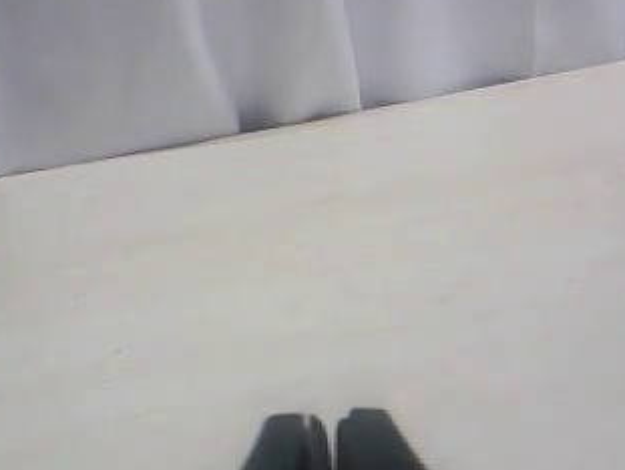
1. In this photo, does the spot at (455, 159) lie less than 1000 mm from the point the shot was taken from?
Yes.
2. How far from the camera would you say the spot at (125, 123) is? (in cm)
Approximately 69.8 cm.
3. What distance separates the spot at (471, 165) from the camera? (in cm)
Its depth is about 60.2 cm.
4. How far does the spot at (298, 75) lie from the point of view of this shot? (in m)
The camera is 0.684 m from the spot at (298, 75).
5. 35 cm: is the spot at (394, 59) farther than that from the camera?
Yes.
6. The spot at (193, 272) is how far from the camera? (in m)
0.549 m or so.
